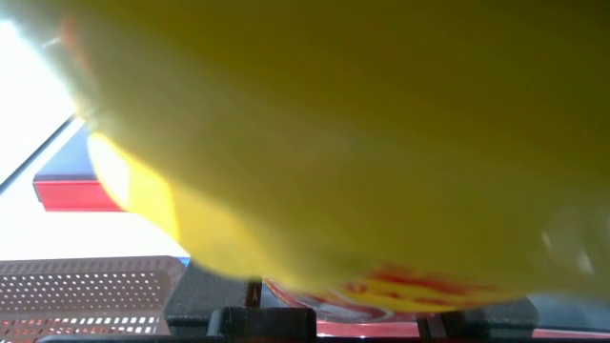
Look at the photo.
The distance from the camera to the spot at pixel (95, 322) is 0.382 meters.
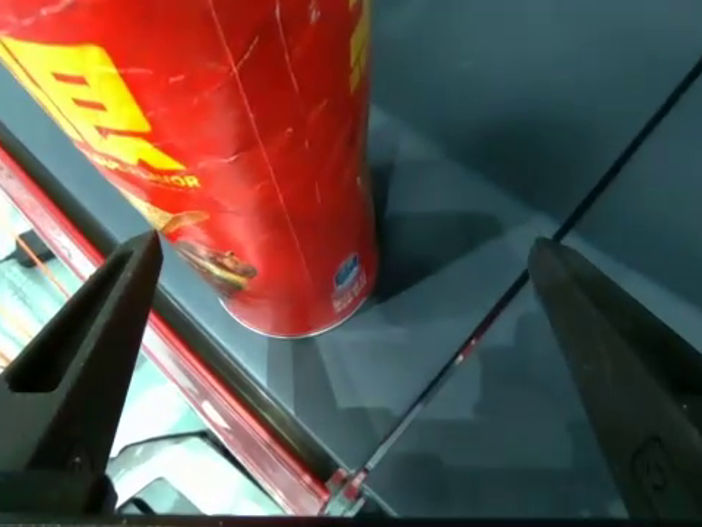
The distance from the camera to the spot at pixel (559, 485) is 0.161 meters.
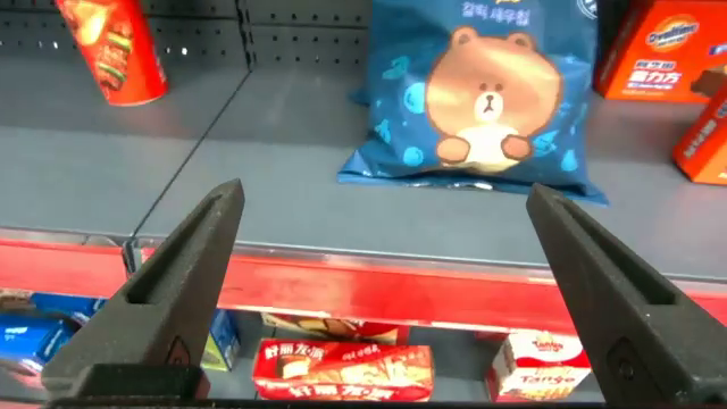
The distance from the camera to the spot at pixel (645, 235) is 0.265 meters.
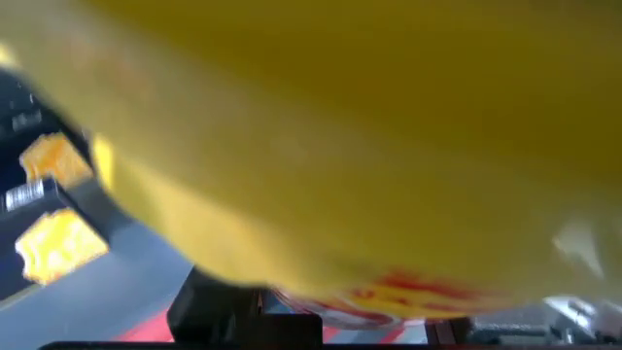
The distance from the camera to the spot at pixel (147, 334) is 0.279 meters.
